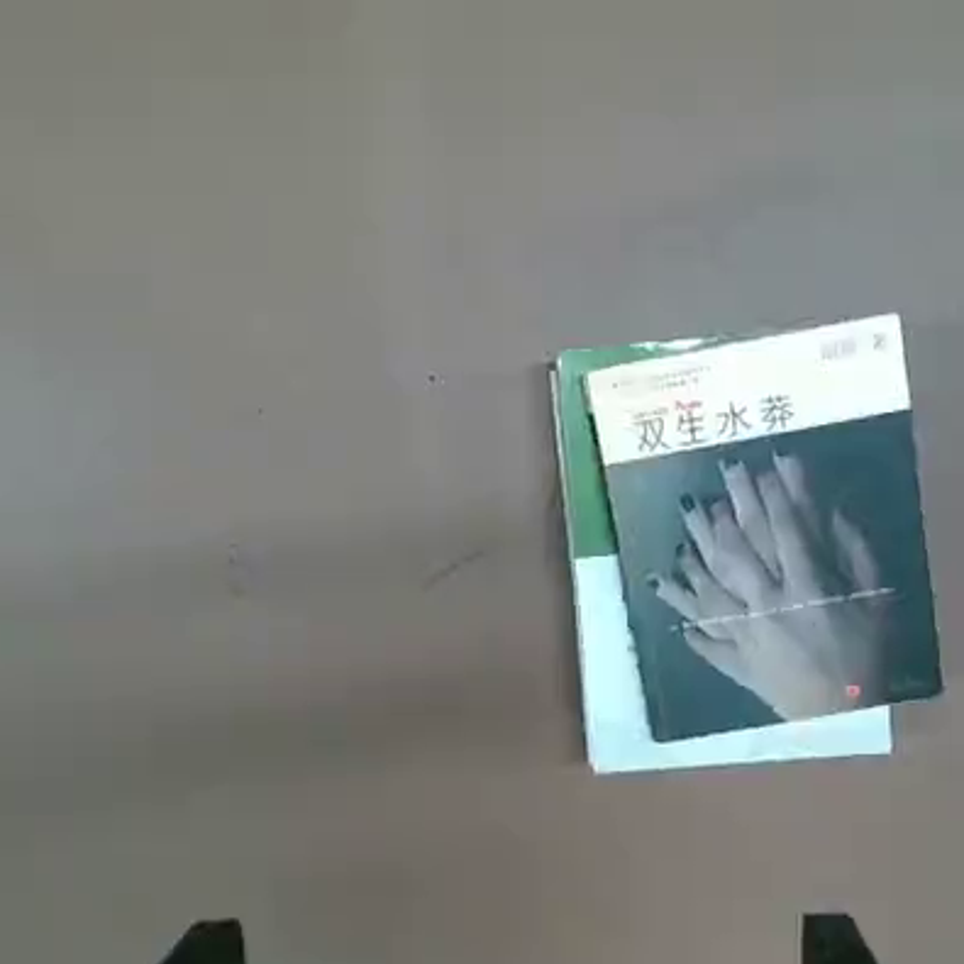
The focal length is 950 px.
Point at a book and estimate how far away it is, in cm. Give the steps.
Location: (762, 452)
Edges: (740, 342), (801, 717)
Apparent size = √((801 - 740)² + (717 - 342)²) = 380 px
Actual size ≈ 20.8 cm
Distance from the camera = focal length × actual size / apparent size = 950 × 20.8 / 380 = 52.0 cm
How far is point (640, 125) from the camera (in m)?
0.527
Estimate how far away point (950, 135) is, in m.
0.528
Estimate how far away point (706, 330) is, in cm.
54.9
